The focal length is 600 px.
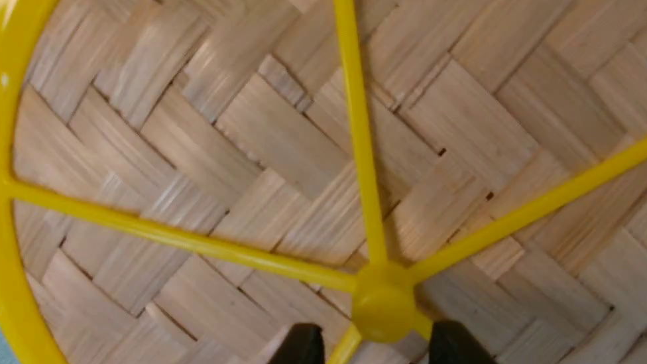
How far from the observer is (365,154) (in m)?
0.127

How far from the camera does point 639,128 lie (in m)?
0.122

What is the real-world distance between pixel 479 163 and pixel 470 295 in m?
0.031

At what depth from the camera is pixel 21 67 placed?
0.137m

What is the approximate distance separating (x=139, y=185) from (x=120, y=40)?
31 mm

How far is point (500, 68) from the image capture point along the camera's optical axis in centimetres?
11.9

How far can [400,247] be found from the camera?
134 millimetres

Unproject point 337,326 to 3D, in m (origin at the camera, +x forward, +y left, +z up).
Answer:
(0.142, -0.003, -0.035)

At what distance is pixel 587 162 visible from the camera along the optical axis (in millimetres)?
125

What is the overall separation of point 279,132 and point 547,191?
0.192 ft

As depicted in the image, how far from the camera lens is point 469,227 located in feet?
0.430

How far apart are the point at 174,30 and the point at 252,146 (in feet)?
0.090

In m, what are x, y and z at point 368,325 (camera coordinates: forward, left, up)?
(0.125, -0.009, -0.030)

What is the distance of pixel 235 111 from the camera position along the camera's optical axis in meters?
0.126

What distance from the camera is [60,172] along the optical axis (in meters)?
0.142

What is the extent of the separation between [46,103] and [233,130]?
0.044 metres

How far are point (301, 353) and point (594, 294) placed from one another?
73mm

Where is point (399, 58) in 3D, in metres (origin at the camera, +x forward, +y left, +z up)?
(0.121, -0.015, 0.025)
